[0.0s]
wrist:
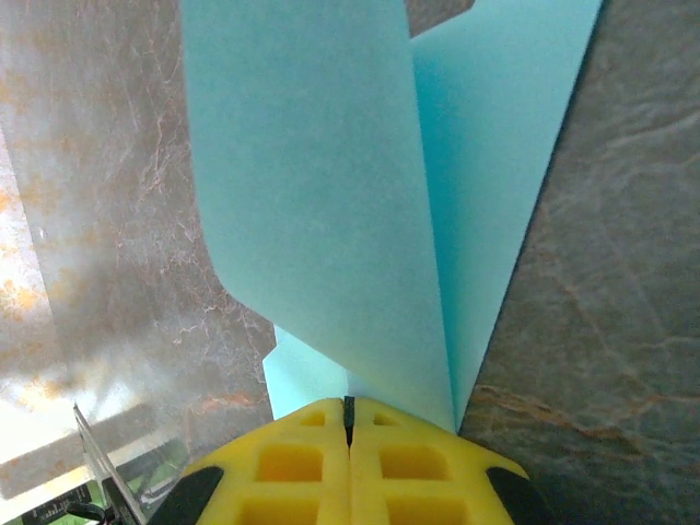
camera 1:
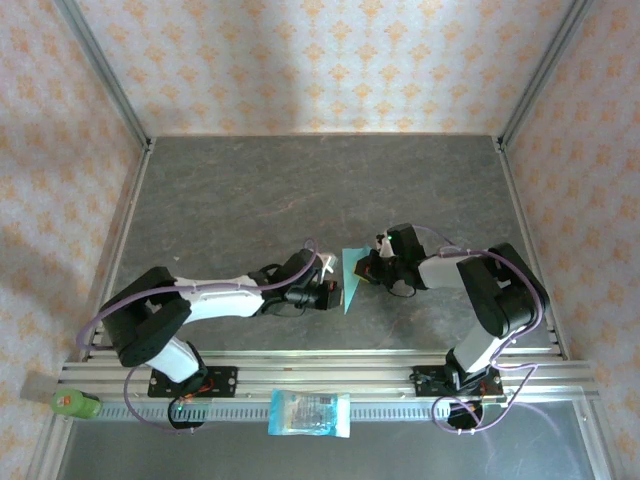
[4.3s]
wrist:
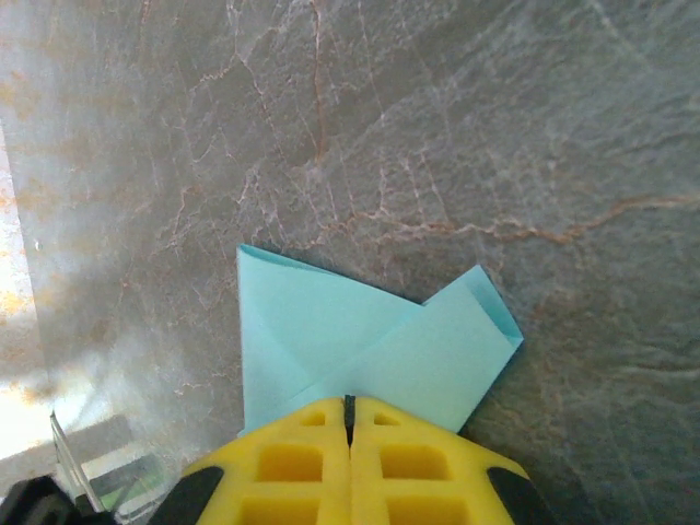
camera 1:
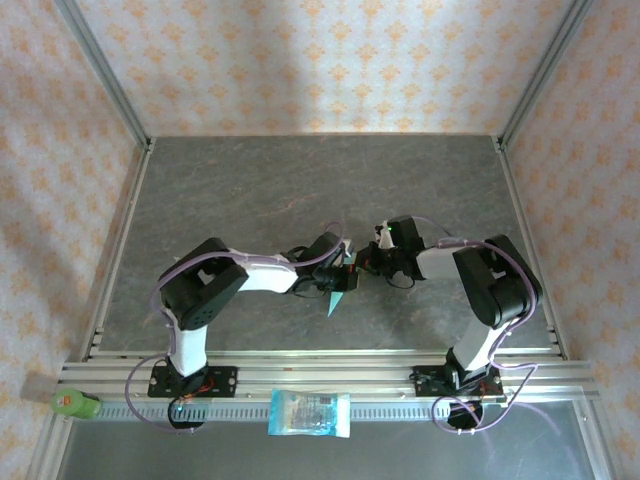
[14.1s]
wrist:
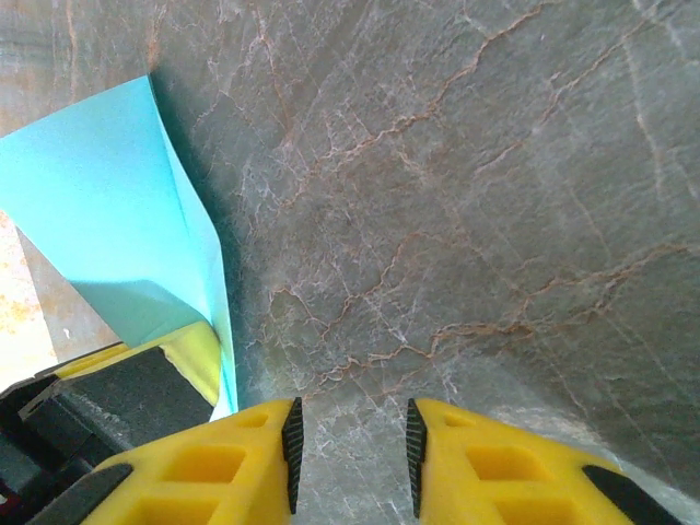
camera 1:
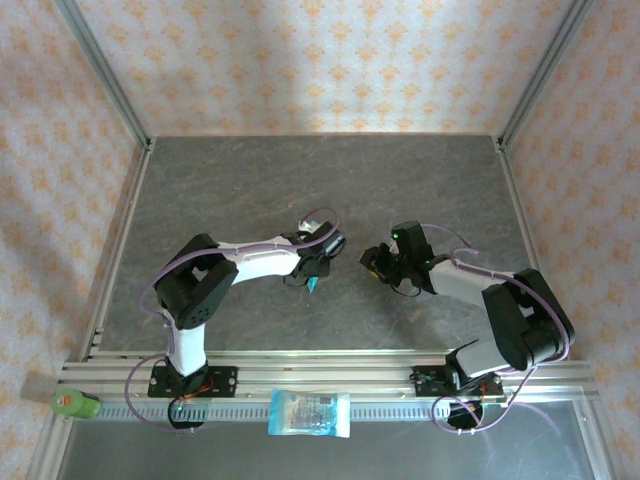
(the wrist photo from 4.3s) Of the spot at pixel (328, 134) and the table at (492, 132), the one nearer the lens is the table at (492, 132).
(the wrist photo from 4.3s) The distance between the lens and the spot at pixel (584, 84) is 0.05 m.
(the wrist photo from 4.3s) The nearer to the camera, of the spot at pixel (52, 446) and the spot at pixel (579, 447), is the spot at pixel (579, 447).
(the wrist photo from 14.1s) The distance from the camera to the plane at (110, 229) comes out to 0.19 m.
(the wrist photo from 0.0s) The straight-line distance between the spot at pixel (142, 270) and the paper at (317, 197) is 0.16 m.
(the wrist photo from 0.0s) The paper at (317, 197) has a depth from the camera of 0.07 m.
